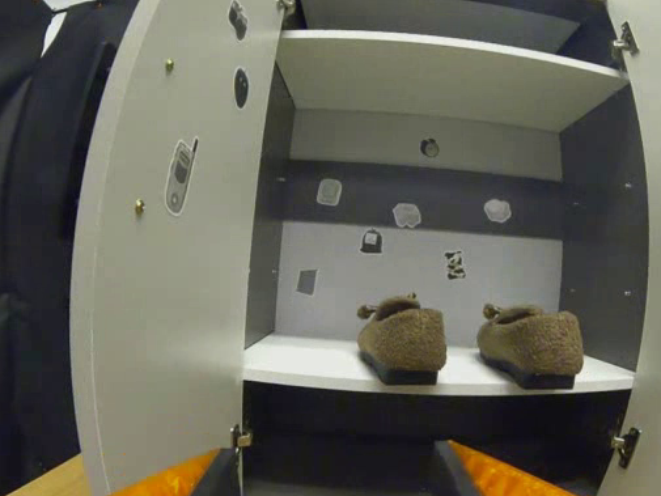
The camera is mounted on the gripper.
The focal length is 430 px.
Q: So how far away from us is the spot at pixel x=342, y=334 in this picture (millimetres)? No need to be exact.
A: The scene depth at the spot at pixel x=342, y=334 is 740 millimeters.
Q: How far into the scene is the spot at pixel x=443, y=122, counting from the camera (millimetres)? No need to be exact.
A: The depth of the spot at pixel x=443, y=122 is 724 millimeters.
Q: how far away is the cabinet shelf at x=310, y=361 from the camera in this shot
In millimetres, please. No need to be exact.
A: The camera is separated from the cabinet shelf at x=310, y=361 by 547 millimeters.
